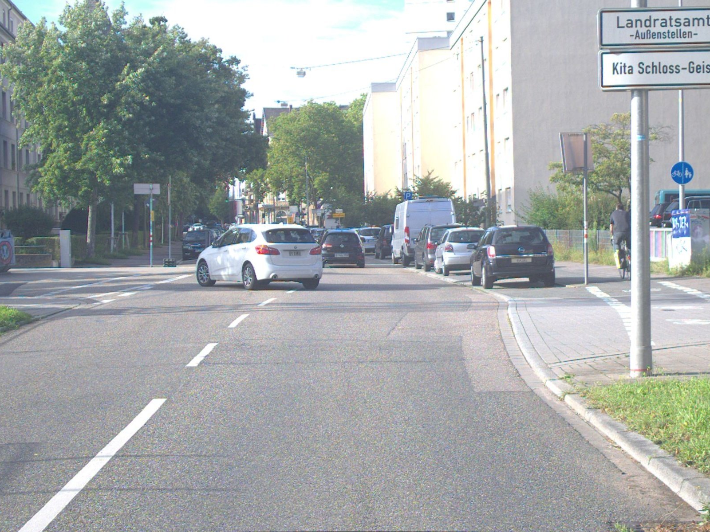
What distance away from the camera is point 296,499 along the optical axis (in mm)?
8671

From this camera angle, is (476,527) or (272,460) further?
(272,460)

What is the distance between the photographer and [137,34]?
205 ft

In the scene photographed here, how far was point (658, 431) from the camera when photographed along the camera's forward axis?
10.6 meters

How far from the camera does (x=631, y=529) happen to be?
7901 millimetres

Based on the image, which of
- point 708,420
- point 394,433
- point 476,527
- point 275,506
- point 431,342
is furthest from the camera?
point 431,342

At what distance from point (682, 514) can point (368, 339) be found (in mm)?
11331

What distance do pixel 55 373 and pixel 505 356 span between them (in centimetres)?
494

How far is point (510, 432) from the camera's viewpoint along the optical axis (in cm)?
1140

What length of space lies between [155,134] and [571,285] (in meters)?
30.3

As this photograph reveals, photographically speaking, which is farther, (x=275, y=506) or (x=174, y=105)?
(x=174, y=105)

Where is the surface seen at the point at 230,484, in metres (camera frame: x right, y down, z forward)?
(-0.76, 1.32, 9.25)

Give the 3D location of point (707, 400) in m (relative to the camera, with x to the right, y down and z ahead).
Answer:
(2.69, 1.02, 11.62)

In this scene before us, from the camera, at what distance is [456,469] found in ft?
31.6

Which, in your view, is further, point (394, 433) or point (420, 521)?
point (394, 433)

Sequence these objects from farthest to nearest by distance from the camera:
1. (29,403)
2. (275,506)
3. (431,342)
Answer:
(431,342)
(29,403)
(275,506)

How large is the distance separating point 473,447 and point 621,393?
2.55 meters

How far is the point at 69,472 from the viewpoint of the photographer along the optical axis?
9.58 metres

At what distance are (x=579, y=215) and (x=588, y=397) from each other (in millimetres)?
53325

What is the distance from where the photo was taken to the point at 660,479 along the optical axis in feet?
31.2

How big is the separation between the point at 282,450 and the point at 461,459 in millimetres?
1246

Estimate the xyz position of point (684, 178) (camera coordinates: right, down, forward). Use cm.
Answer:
(839, -221, 3862)

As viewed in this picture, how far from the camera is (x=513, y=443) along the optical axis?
1086 centimetres
